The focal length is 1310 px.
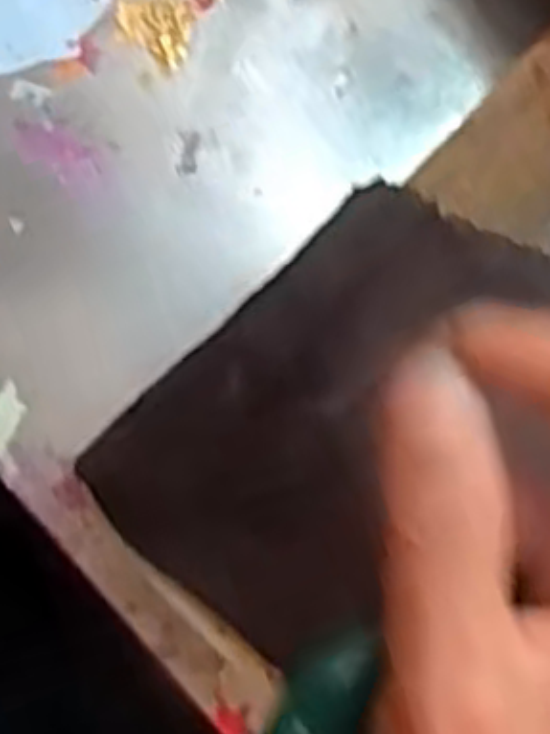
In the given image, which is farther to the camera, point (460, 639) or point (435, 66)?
point (435, 66)

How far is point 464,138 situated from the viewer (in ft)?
1.340

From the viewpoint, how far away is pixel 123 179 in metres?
0.445

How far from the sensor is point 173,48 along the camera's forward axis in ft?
1.488

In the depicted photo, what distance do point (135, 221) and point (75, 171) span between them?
27mm

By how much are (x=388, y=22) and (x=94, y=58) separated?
4.07 inches

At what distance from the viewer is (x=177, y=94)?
0.449 m

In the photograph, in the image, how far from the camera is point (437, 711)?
0.236 m

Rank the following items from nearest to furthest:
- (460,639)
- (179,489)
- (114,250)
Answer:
(460,639) < (179,489) < (114,250)

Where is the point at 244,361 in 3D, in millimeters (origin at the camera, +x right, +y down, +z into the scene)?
(-9, -2, 383)

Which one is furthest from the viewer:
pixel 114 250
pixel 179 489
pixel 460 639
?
pixel 114 250

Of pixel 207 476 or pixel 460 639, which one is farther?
pixel 207 476

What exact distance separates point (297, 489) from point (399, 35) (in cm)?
17.4

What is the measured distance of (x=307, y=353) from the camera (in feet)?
1.246

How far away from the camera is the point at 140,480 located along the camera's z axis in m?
0.375

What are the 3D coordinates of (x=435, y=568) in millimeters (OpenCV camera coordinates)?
(28, 35, 232)

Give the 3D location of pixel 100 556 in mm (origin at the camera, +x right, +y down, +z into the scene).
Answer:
(-55, 60, 419)

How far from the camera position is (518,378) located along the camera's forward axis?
0.261m

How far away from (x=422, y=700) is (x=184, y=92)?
269 mm

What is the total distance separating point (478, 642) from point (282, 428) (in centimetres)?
15.0

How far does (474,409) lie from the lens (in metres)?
0.237

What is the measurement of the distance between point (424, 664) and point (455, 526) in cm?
2.5
